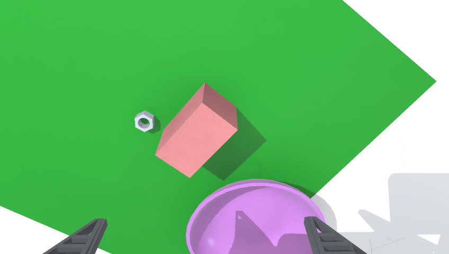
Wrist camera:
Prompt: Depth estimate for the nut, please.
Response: ~23.8 cm

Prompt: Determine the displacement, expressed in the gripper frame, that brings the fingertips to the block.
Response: Left 0.8 cm, up 0.8 cm, forward 7.1 cm

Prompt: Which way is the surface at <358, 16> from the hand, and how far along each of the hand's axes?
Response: Right 9.5 cm, up 7.3 cm, forward 10.7 cm

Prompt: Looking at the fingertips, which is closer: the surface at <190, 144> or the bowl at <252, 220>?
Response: The surface at <190, 144>

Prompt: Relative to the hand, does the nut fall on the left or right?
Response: Left

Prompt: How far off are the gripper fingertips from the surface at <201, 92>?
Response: ~9.5 cm

